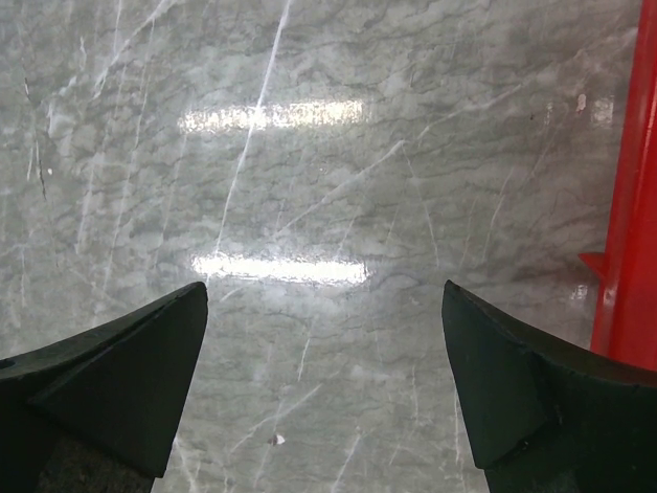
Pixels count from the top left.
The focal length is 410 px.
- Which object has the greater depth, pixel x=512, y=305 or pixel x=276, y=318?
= pixel x=276, y=318
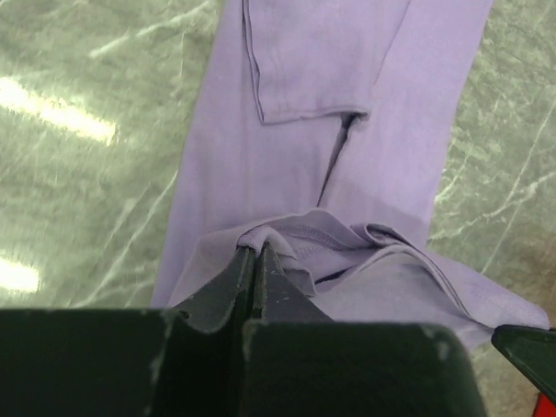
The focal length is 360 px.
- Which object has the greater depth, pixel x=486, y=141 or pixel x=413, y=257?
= pixel x=486, y=141
